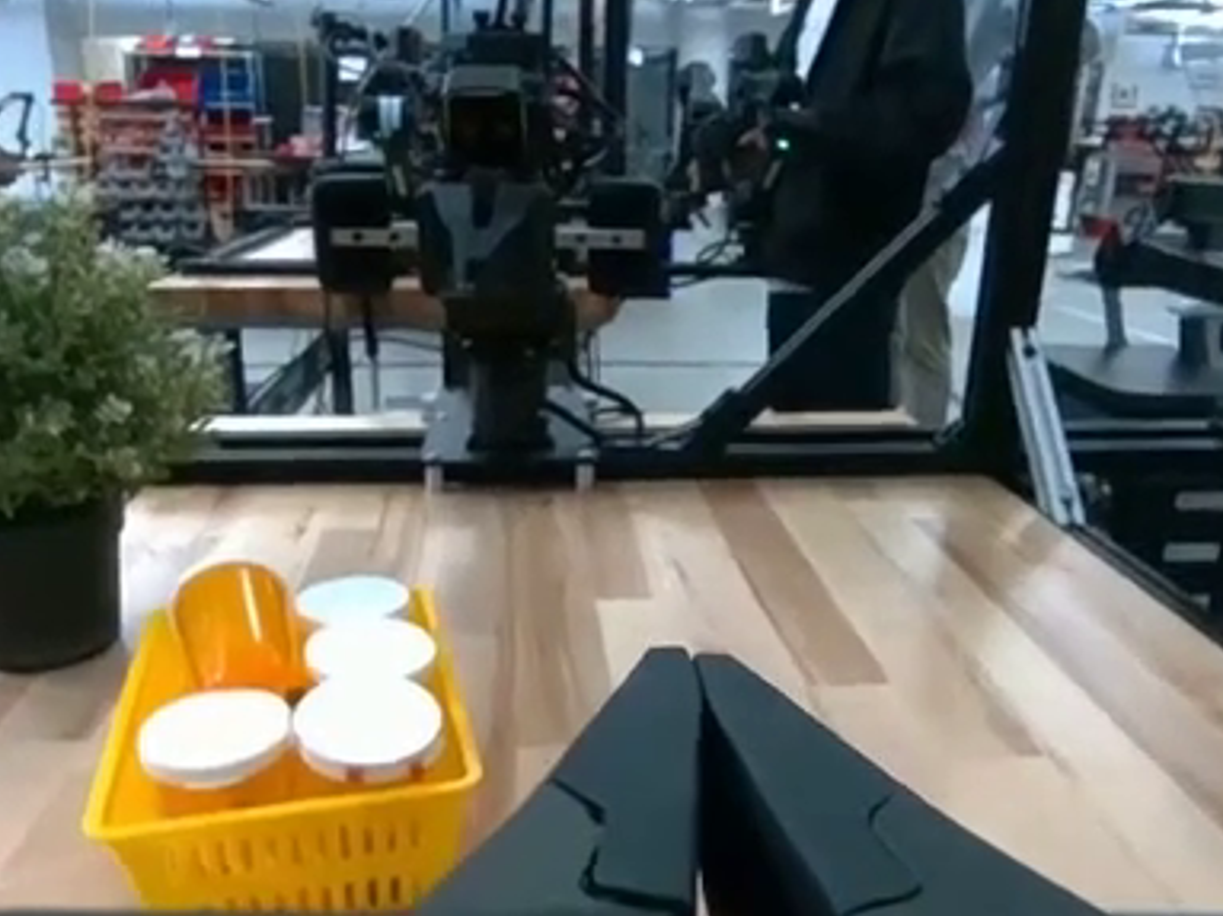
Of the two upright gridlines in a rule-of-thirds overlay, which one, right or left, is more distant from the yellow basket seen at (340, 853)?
Right.
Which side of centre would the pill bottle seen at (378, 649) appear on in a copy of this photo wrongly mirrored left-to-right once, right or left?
Right.
